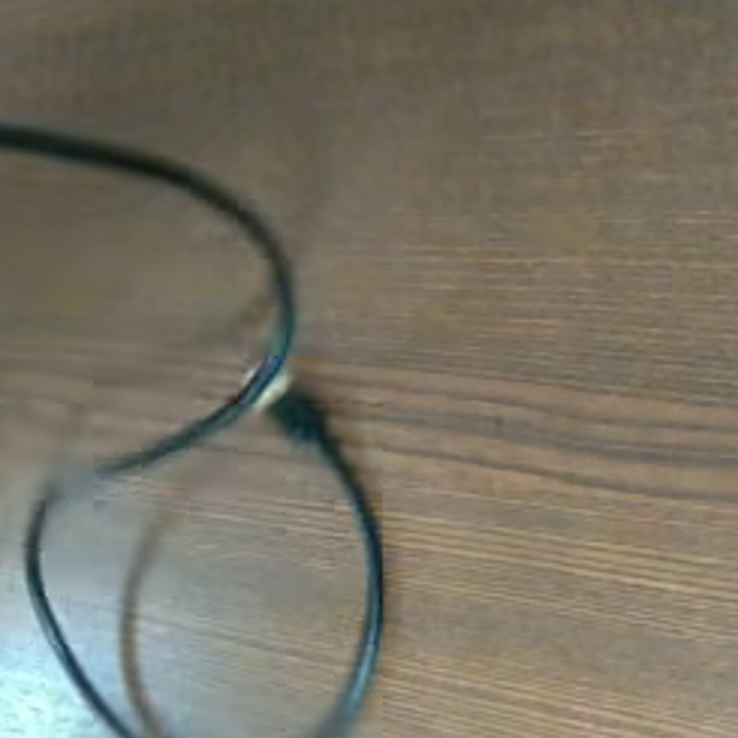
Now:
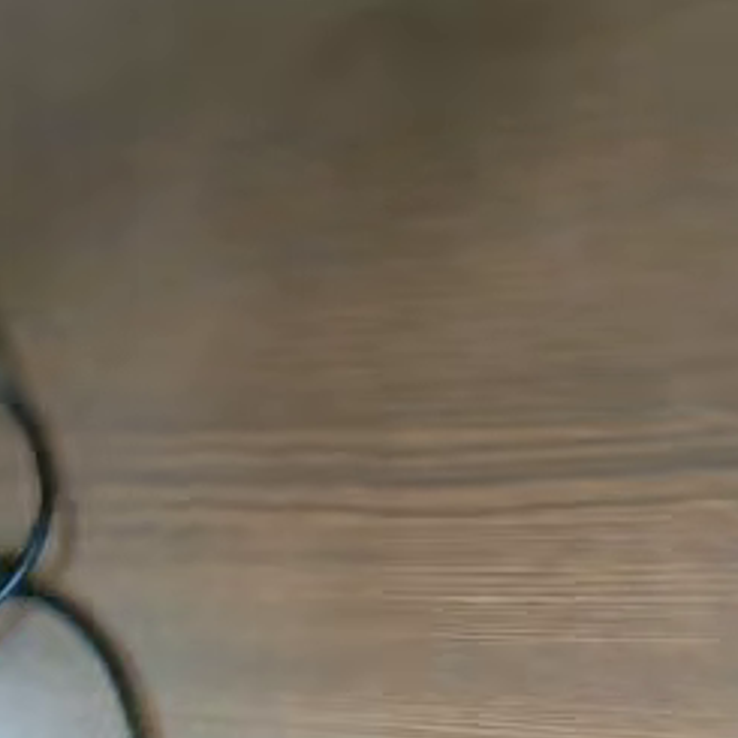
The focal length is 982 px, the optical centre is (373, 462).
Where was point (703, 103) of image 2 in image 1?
out of view
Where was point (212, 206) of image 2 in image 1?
[425, 131]
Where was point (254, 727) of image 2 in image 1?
[393, 679]
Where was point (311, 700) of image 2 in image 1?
[460, 661]
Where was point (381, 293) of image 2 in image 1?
[601, 247]
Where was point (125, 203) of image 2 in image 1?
[329, 116]
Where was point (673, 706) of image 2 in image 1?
out of view
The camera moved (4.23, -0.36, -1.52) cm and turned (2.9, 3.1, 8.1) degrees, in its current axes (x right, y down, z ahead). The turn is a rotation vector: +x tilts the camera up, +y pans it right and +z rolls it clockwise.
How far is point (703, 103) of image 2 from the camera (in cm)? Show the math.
Match in image 1: out of view, so can't triangulate
Depth by eye: about 28.2 cm
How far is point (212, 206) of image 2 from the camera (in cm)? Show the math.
Match in image 1: (425, 131)
Lens distortion: small
Without the rotation = (425, 131) rotated by (-2.9, -3.1, -8.1) degrees = (329, 185)
Parallax in x = 329 - 212 = 117 px
Pixels from centre = 329 - 373 = -44 px
Depth = (focal length * move right - pixels from centre * move ahead) / parallax = (982 * 4.23 - (-44) * (-1.52)) / 117 = (4153.86 - 66.88) / 117 = 4086.98 / 117 = 34.9 cm
